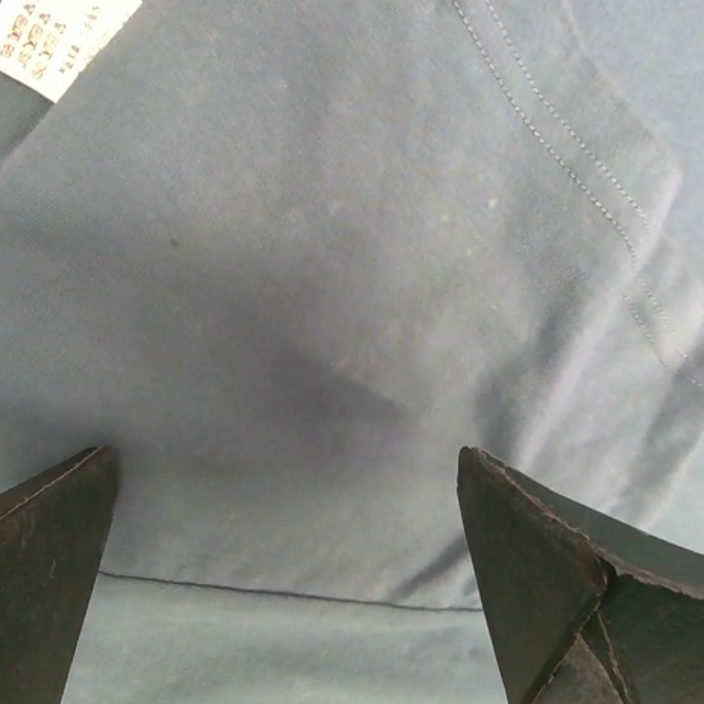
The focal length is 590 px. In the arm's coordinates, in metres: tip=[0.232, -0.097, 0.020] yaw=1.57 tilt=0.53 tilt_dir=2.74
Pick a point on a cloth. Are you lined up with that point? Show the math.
Cloth: pixel (317, 245)
Where the gripper would land: (276, 442)
Gap right in the image ≈ 0.011 m
Gap up in the image ≈ 0.052 m
Image right, in the arm's axes = (cos(yaw), sin(yaw)) = (cos(1.57), sin(1.57)) = (0.001, 1.000)
Image up, in the arm's axes = (-sin(yaw), cos(yaw)) = (-1.000, 0.001)
Move = gap right · image right + gap up · image up = 0.011 · (0.001, 1.000) + 0.052 · (-1.000, 0.001) = (-0.052, 0.011) m
Goal = tip + move = (0.232, -0.097) + (-0.052, 0.011) = (0.180, -0.086) m
Length of the move = √((-0.052)² + 0.011²) = 0.053 m
Lined up (within 0.02 m)? 0.053 ≥ 0.02, so no
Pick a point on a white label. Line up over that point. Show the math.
White label: pixel (41, 40)
Where the gripper would land: (276, 442)
Gap right in the image ≈ -0.045 m
Gap up in the image ≈ 0.093 m
Image right, in the arm's axes = (cos(yaw), sin(yaw)) = (cos(1.57), sin(1.57)) = (0.001, 1.000)
Image up, in the arm's axes = (-sin(yaw), cos(yaw)) = (-1.000, 0.001)
Move = gap right · image right + gap up · image up = -0.045 · (0.001, 1.000) + 0.093 · (-1.000, 0.001) = (-0.093, -0.045) m
Goal = tip + move = (0.232, -0.097) + (-0.093, -0.045) = (0.139, -0.142) m
Length of the move = √((-0.093)² + (-0.045)²) = 0.103 m
Lined up already (within 0.02 m)? 0.103 ≥ 0.02, so no
